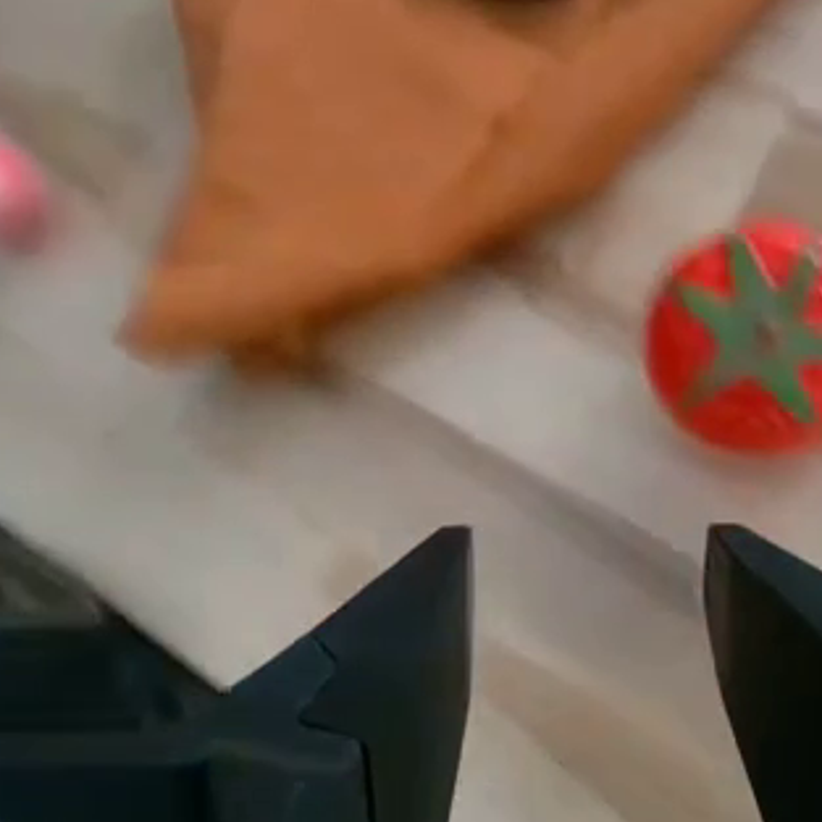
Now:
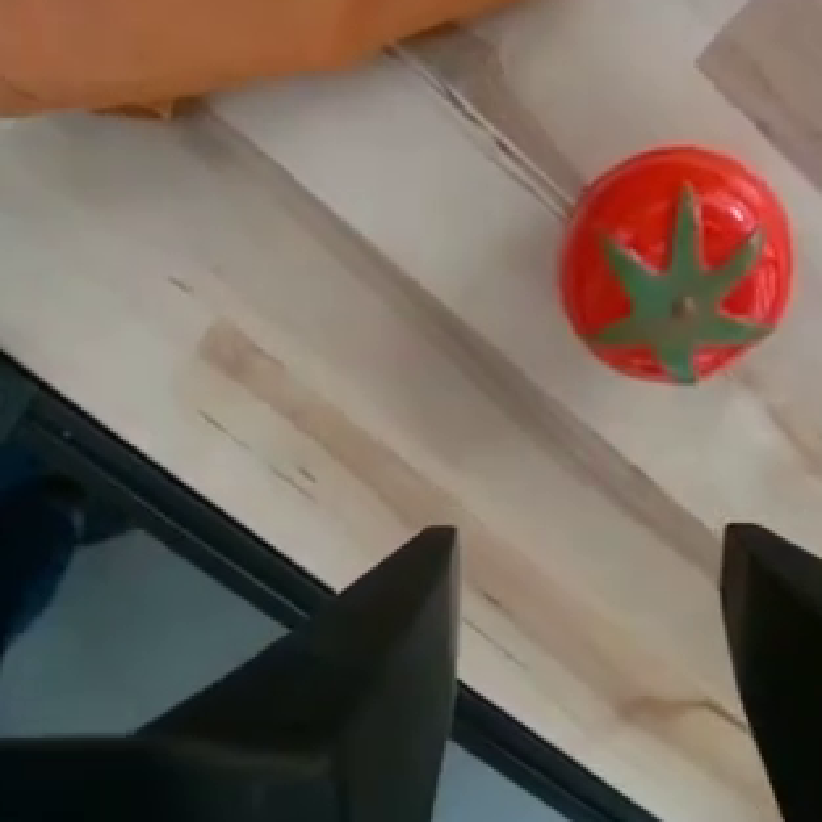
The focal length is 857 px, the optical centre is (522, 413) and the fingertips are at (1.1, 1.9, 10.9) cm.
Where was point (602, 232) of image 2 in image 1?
[669, 282]
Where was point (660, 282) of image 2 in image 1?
[733, 308]
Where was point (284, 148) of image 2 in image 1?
[396, 376]
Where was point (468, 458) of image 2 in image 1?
[610, 652]
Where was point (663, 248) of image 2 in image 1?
[727, 276]
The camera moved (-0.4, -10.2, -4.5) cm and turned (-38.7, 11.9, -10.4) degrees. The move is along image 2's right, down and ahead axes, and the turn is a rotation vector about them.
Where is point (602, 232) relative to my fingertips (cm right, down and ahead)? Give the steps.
Match in image 1: (669, 282)
Lens distortion: small
Without the rotation = (669, 282) rotated by (38.7, -11.9, 10.4) degrees = (606, -472)
Disparity in y = -472 − 232 = -704 px
Pixels from centre = -472 − 413 = -885 px
Depth = (focal length × move down − pixels from centre × move ahead) / disparity = (857 × (-10.2) − (-885) × (-4.5)) / (-704) = (-8741.4 − 3982.5) / (-704) = -12723.9 / (-704) = 18.1 cm
Right of the camera = (x − centre x) × depth / focal length = (602 − 522) × 18.1 / 857 = 1.7 cm
Down from the camera = (y − centre y) × depth / focal length = (232 − 413) × 18.1 / 857 = -3.8 cm
From the fingertips = (right, down, depth) − fingertips = (1.7, -3.8, 18.1) − (1.1, 1.9, 10.9) = (0.6, -5.7, 7.2) cm
Is that point where the fingertips would close? no
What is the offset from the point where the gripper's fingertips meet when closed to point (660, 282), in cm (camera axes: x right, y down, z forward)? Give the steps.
Match in image 1: (733, 308)
Lens distortion: small
Without the rotation = (733, 308) rotated by (38.7, -11.9, 10.4) degrees = (676, -393)
Disparity in y = -393 − 282 = -675 px
Pixels from centre = -393 − 413 = -806 px
Depth = (focal length × move down − pixels from centre × move ahead) / disparity = (857 × (-10.2) − (-806) × (-4.5)) / (-675) = (-8741.4 − 3627) / (-675) = -12368.4 / (-675) = 18.3 cm
Right of the camera = (x − centre x) × depth / focal length = (660 − 522) × 18.3 / 857 = 2.9 cm
Down from the camera = (y − centre y) × depth / focal length = (282 − 413) × 18.3 / 857 = -2.8 cm
From the fingertips = (right, down, depth) − fingertips = (2.9, -2.8, 18.3) − (1.1, 1.9, 10.9) = (1.8, -4.7, 7.4) cm
Is that point where the fingertips would close? no
